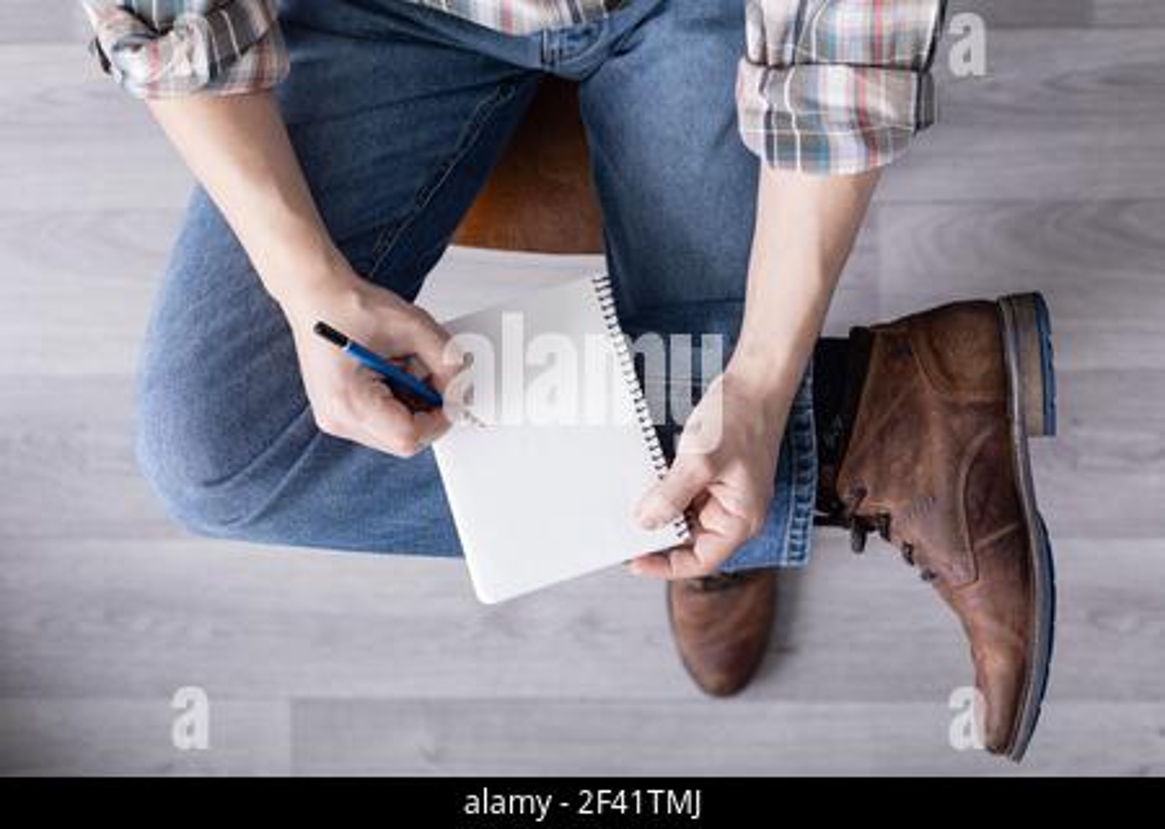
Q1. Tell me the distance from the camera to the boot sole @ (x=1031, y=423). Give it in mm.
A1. 1251 millimeters

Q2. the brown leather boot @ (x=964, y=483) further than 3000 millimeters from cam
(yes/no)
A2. No

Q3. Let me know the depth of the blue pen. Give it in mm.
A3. 1092 millimeters

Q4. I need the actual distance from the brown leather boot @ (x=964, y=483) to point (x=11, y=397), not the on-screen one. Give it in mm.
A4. 799 millimeters

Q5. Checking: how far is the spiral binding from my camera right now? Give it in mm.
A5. 1138 millimeters

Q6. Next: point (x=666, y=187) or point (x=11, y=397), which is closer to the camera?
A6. Point (x=666, y=187)

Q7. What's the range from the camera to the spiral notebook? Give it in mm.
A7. 1139 millimeters

